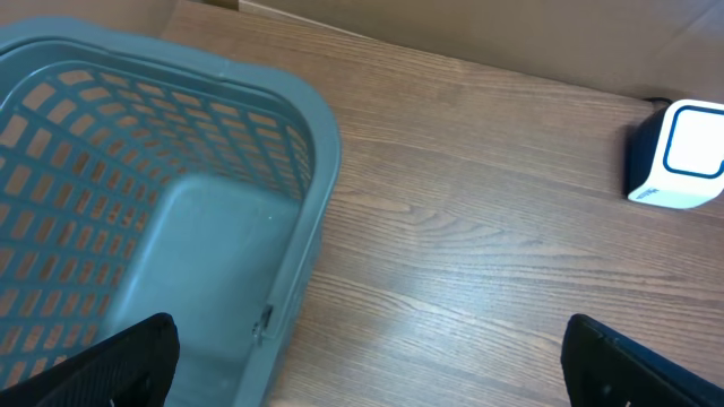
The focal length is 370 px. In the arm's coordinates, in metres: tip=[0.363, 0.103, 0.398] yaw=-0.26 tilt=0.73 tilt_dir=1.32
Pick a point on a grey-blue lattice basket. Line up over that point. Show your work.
Grey-blue lattice basket: pixel (322, 136)
Where the gripper would land: (363, 313)
Gap right in the picture ≈ -0.027 m
Gap up in the picture ≈ 0.118 m
Picture right, in the arm's axes = (cos(yaw), sin(yaw)) = (cos(-0.26), sin(-0.26)) = (0.966, -0.257)
Picture up, in the arm's axes = (-sin(yaw), cos(yaw)) = (0.257, 0.966)
Move = gap right * picture right + gap up * picture up = -0.027 * (0.966, -0.257) + 0.118 * (0.257, 0.966) = (0.004, 0.121) m
Target = tip + move = (0.363, 0.103) + (0.004, 0.121) = (0.367, 0.224) m
Length of the move = sqrt(0.004^2 + 0.121^2) = 0.121 m
Lined up before moving (within 0.02 m)? 0.121 >= 0.02, so no
